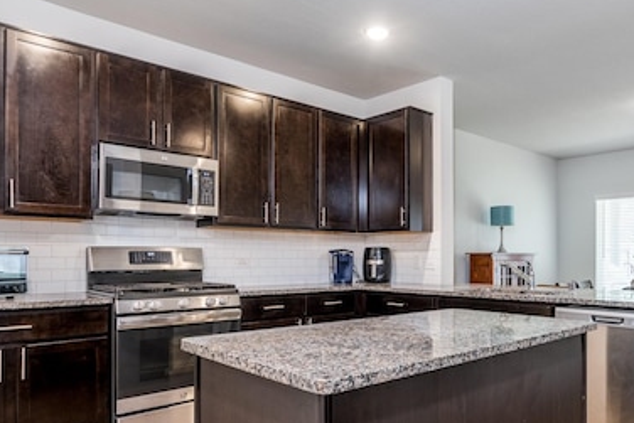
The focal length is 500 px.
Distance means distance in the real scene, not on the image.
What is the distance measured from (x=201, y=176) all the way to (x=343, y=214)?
50.5 inches

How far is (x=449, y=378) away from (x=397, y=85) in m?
3.60

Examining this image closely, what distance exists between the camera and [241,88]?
3.93 meters

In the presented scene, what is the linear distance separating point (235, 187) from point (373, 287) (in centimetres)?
133

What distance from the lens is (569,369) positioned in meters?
1.66

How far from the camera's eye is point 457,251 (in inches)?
230

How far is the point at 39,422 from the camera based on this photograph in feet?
9.12

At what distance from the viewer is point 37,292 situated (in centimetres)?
327

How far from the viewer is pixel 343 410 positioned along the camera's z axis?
3.51 ft

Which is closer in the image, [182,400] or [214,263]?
[182,400]

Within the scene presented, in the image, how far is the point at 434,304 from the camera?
11.5 ft

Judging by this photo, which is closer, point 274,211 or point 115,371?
point 115,371

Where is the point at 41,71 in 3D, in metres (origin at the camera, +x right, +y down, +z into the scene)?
(-1.48, -0.75, 3.14)

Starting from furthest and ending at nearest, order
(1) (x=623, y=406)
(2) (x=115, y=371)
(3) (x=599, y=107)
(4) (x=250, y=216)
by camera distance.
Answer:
(3) (x=599, y=107) → (4) (x=250, y=216) → (2) (x=115, y=371) → (1) (x=623, y=406)

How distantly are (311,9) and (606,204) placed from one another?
5620 millimetres

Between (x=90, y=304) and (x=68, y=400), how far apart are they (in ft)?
1.69

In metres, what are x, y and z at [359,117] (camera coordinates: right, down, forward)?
(0.45, -0.91, 5.01)

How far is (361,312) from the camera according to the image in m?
4.08

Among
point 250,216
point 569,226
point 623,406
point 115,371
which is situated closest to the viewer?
point 623,406

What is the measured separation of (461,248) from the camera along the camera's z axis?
5877 millimetres

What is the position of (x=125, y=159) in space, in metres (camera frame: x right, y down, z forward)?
(-1.12, -0.30, 3.30)

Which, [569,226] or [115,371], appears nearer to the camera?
[115,371]

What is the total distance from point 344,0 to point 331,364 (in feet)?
8.35
